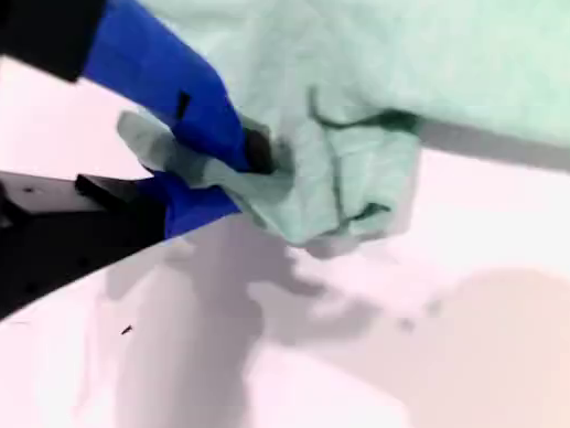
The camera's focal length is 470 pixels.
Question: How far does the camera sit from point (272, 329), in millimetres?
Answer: 116 mm

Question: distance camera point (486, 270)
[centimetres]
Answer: 8.7 cm

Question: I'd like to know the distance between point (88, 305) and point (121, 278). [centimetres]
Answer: 2.0 cm

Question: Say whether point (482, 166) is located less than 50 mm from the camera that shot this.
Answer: no

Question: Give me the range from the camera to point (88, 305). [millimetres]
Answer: 164 mm

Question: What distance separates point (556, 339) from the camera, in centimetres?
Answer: 8.0 cm

